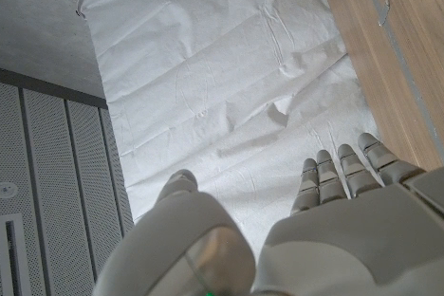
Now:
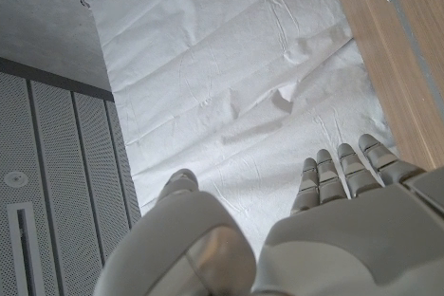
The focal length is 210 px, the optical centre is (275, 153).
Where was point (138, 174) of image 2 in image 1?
[133, 185]
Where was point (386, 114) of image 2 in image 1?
[380, 129]
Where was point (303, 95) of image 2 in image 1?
[298, 108]
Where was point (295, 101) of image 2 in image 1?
[290, 114]
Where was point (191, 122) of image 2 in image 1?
[186, 134]
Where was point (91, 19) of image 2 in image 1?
[86, 28]
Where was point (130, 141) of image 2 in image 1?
[124, 152]
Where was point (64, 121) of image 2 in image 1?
[57, 130]
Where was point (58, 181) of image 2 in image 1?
[49, 191]
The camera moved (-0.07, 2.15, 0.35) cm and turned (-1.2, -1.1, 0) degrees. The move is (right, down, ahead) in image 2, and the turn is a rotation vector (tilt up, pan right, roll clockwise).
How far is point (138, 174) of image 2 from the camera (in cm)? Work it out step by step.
Same point in image 1: (133, 185)
Lens distortion: small
With the camera's turn undone = (133, 185) rotated by (1.2, 1.1, 0) degrees = (139, 180)
Disparity in y = 180 − 174 = 6 px, too small to triangulate
Estimated depth ≈ 77.2 cm
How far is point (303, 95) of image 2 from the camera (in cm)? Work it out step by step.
Same point in image 1: (298, 108)
Lens distortion: small
With the camera's turn undone = (298, 108) rotated by (1.2, 1.1, 0) degrees = (302, 103)
Disparity in y = 103 − 95 = 8 px, too small to triangulate
Estimated depth ≈ 63.0 cm
